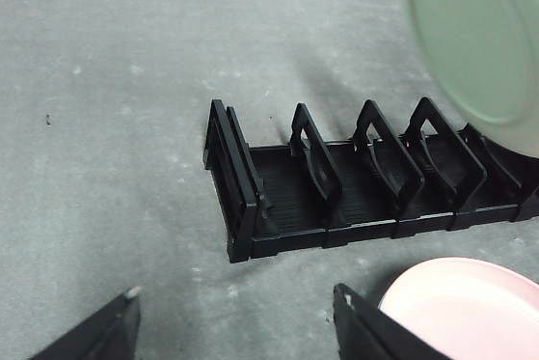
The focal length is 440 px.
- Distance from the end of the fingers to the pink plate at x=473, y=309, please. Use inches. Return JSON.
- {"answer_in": 12.8}
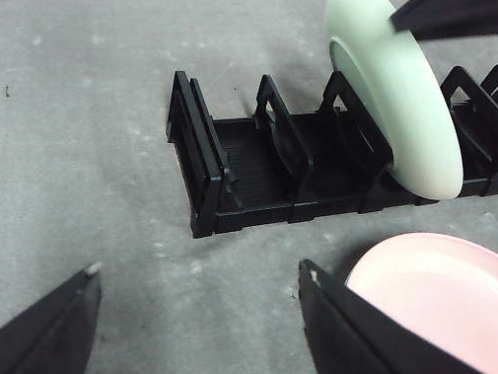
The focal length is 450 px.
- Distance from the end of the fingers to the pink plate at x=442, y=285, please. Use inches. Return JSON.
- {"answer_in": 12.7}
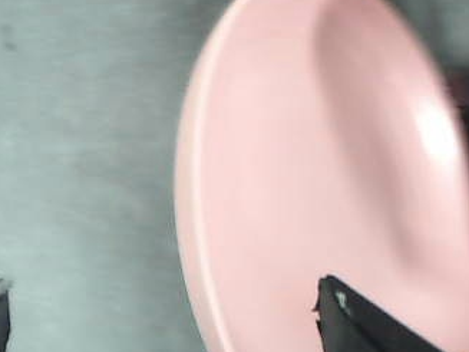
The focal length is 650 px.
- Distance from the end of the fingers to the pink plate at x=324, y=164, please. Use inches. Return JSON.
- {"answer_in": 7.1}
